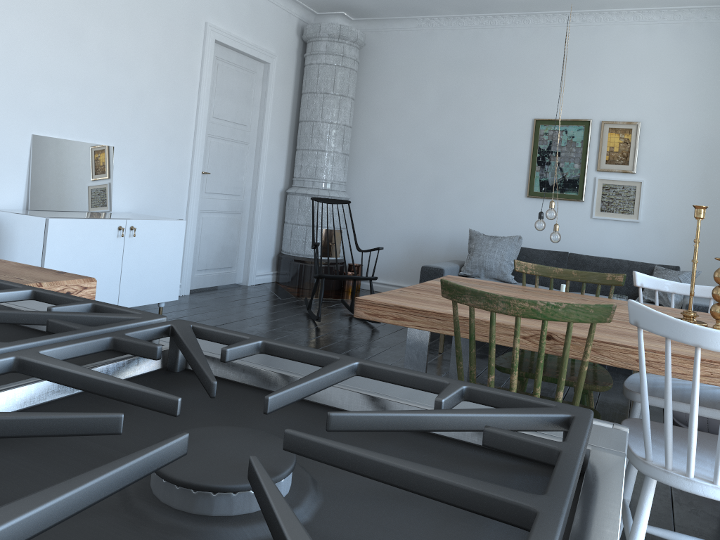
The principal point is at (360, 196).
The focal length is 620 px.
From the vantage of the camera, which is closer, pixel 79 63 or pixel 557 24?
pixel 79 63

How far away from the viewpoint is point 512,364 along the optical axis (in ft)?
5.39

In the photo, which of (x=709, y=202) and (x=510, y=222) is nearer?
(x=709, y=202)

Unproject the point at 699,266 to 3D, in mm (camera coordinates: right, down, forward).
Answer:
(3133, 651, 5707)

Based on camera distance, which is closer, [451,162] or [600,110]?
[600,110]

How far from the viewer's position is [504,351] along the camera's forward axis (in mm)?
4631

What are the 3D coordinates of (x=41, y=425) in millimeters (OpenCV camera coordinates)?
(-147, 105, 285)

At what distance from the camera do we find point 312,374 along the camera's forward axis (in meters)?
0.39

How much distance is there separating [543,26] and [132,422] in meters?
6.62

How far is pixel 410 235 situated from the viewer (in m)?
6.90

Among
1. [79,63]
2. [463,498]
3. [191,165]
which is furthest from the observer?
[191,165]

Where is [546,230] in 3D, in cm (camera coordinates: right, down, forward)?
(190, 35, 630)

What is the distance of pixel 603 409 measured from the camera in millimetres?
3435

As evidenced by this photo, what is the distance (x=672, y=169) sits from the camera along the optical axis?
5.84 metres

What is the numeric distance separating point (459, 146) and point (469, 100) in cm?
51

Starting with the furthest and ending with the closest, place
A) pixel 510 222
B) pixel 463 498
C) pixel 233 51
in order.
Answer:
pixel 510 222 > pixel 233 51 > pixel 463 498

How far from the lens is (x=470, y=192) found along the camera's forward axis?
6644mm

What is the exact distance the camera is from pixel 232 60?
238 inches

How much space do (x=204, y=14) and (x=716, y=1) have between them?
4585 millimetres

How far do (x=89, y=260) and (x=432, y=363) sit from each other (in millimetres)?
2303

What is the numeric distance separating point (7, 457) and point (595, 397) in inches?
151

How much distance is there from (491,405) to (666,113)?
6240 mm

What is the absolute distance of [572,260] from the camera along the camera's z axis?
5.82 meters
